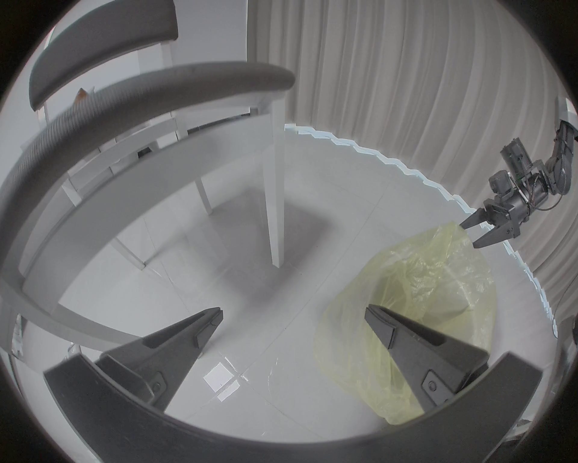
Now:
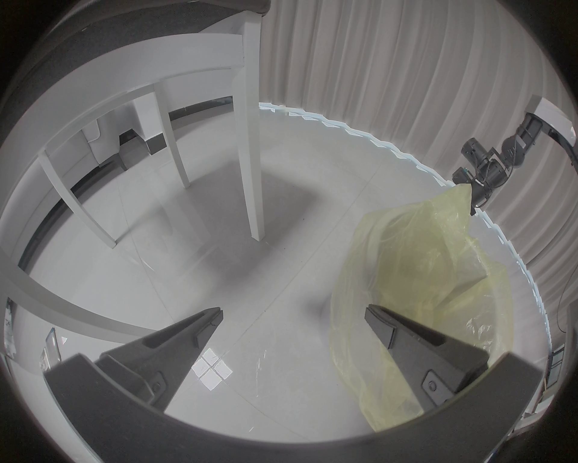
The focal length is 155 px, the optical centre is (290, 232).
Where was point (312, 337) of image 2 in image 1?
[325, 350]
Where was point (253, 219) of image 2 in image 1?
[274, 252]
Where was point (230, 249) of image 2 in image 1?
[253, 275]
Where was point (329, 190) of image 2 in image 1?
[340, 216]
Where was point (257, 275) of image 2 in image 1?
[278, 298]
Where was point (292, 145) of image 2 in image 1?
[304, 169]
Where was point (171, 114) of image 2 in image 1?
[187, 132]
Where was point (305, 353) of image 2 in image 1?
[318, 364]
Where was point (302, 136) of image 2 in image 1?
[313, 158]
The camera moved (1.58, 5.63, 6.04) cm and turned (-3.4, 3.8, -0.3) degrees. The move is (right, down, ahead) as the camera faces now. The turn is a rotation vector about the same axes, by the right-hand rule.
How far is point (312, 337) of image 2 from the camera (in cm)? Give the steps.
In image 1: (325, 350)
Lens distortion: too large to triangulate
Depth ≈ 28.0 cm
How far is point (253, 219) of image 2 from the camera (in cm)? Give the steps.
In image 1: (274, 252)
Lens distortion: small
Without the rotation = (274, 252) rotated by (3.4, -3.8, 0.3) degrees = (264, 243)
Shift in y = 243 − 219 = 24 px
Pixels from centre = 243 − 232 = 11 px
Depth = (focal length × move down − pixels from centre × move ahead) / shift = (155 × 5.63 − 11 × 6.04) / 24 = (872.65 − 66.44) / 24 = 806.21 / 24 = 33.6 cm
